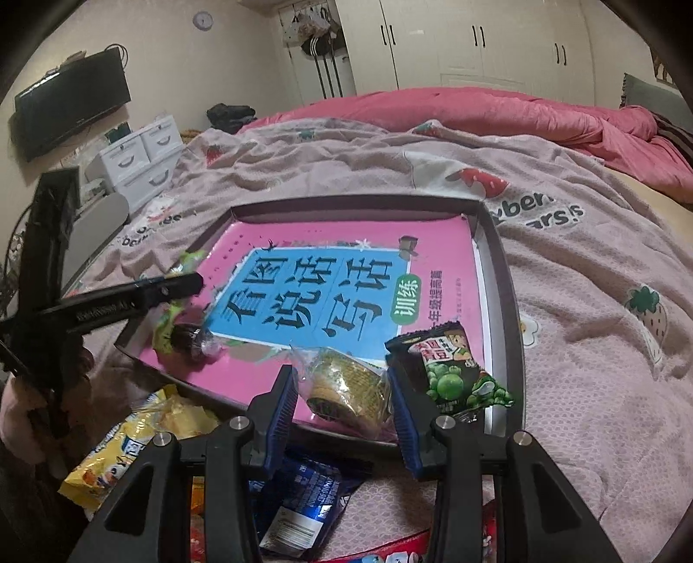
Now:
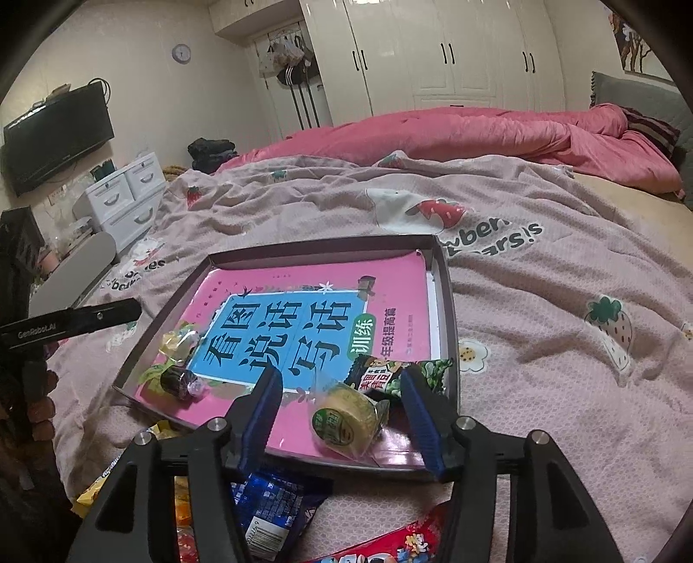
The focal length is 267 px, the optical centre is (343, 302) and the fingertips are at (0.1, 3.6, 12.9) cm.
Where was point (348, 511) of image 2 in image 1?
[390, 498]
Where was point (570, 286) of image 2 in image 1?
[614, 270]
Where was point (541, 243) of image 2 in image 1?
[583, 224]
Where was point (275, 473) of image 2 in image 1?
[308, 453]
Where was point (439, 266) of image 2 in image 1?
[487, 233]
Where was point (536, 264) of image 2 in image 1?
[580, 244]
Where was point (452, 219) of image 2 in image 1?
[496, 189]
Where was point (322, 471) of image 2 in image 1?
[359, 452]
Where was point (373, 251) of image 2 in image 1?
[414, 211]
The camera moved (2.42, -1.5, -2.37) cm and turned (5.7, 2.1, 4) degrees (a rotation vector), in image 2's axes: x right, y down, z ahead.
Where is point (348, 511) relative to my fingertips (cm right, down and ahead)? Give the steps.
Match in image 1: (390, 498)
Lens distortion: too large to triangulate
Depth ≈ 12.1 cm
Right of the camera ≈ 0.3 cm
Down from the camera ≈ 12.2 cm
Offset = (right, down, depth) − fingertips = (0.3, 12.2, 12.1) − (0.1, 3.6, 12.9) = (0.2, 8.6, -0.8) cm
Between the fingers? no
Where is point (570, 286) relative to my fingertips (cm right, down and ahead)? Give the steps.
Match in image 1: (614, 270)
Lens distortion: too large to triangulate
Depth ≈ 17.1 cm
Right of the camera ≈ 20.0 cm
Down from the camera ≈ -1.5 cm
Offset = (right, down, depth) − fingertips = (20.0, -1.5, 17.1) − (0.1, 3.6, 12.9) = (19.9, -5.1, 4.2) cm
Between the fingers? no
